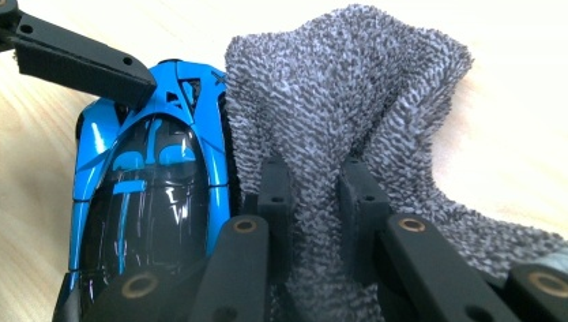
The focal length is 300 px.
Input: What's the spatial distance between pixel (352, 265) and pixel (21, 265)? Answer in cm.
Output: about 14.8 cm
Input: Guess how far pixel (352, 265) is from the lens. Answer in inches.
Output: about 2.9 in
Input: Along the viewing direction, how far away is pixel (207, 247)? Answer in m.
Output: about 0.095 m
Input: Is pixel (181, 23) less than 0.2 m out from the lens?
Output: yes
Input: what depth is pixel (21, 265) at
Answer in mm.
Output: about 131 mm
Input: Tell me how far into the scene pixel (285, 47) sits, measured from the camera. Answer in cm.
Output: about 9.1 cm
